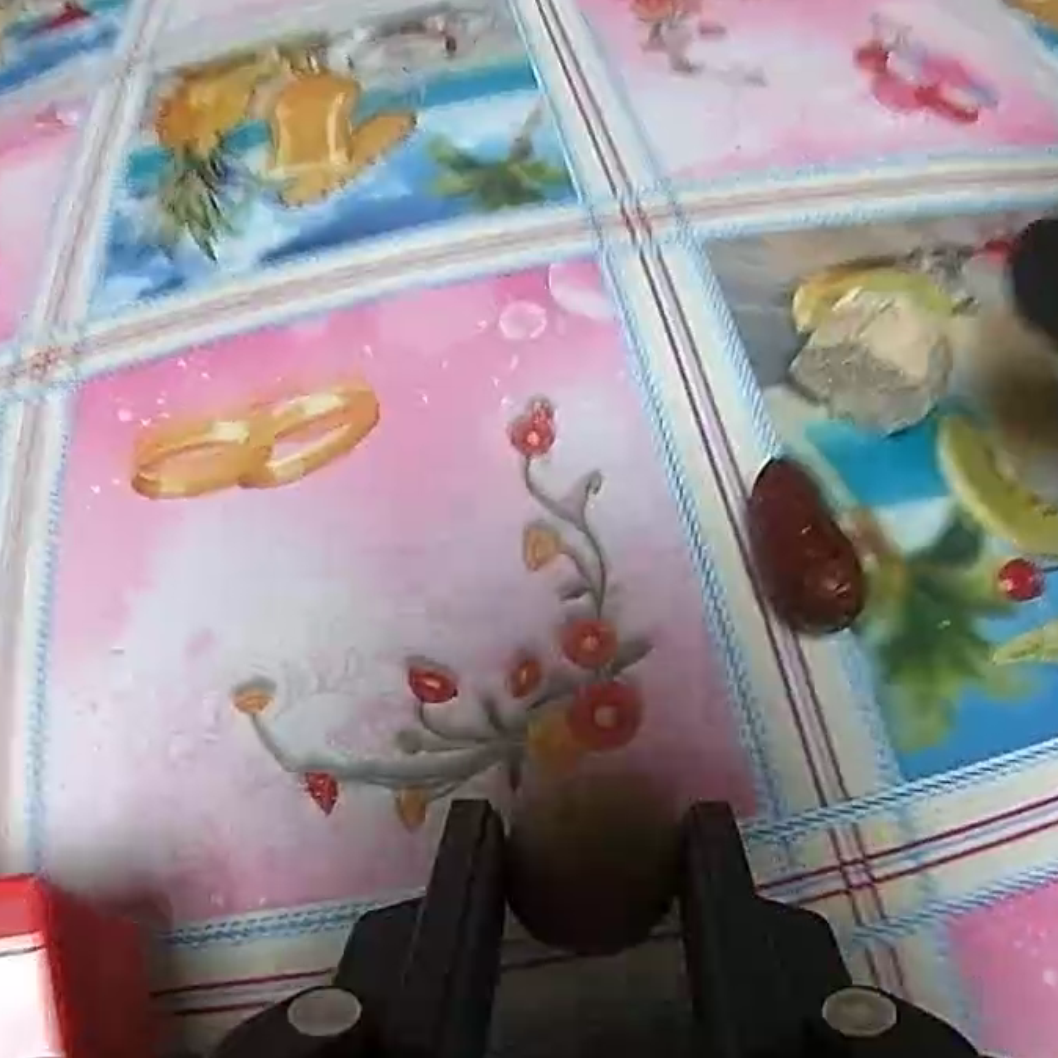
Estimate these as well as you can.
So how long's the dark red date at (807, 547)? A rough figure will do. 3cm
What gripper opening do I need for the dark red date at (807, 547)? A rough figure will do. 2cm
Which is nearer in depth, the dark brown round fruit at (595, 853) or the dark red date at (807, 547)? the dark brown round fruit
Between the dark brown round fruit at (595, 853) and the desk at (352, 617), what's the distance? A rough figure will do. 7cm
